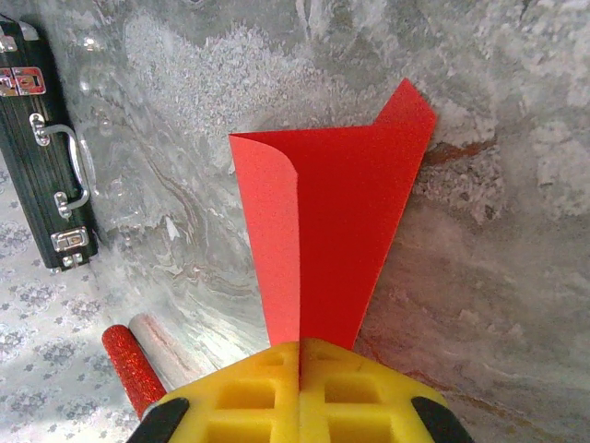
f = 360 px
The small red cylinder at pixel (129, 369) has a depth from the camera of 46.4 centimeters.
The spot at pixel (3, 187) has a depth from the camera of 65.4 centimeters.
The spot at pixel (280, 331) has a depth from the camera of 17.3 centimeters.
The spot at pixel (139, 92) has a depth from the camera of 22.9 centimeters.
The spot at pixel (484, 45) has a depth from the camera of 7.5 centimeters.
